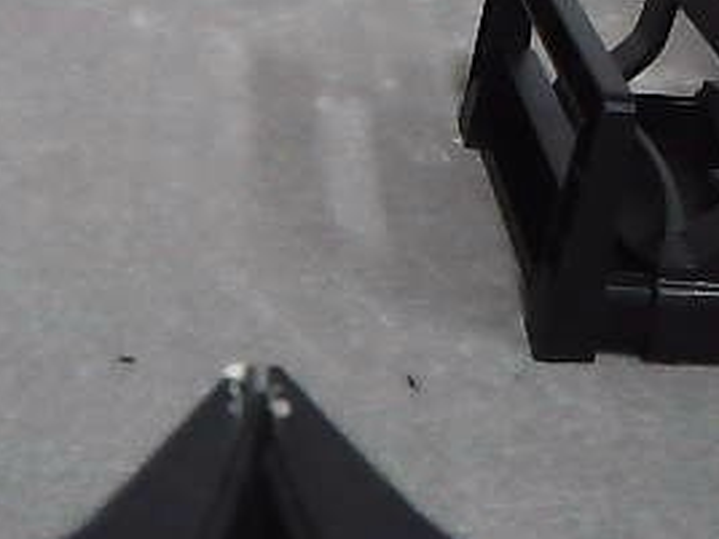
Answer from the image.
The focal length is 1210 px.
[request] The surface at <500, 366> or the surface at <384, 4>: which one is nearer the camera?
A: the surface at <500, 366>
B: the surface at <384, 4>
[reply] A: the surface at <500, 366>
[request] When you look at this picture and think about how far things are from the camera, which would you say is nearer, the surface at <280, 408> or the surface at <44, 36>?
A: the surface at <280, 408>
B: the surface at <44, 36>
[reply] A: the surface at <280, 408>
[request] Camera distance of the surface at <419, 108>?
A: 29.9 cm
B: 42.8 cm
[reply] B: 42.8 cm
[request] How far is the surface at <452, 256> from where the picture was taken?
A: 50.8 cm
B: 35.9 cm
[reply] B: 35.9 cm
[request] depth of the surface at <296, 46>
A: 23.8 cm
B: 86.7 cm
C: 12.4 cm
D: 45.4 cm
[reply] D: 45.4 cm
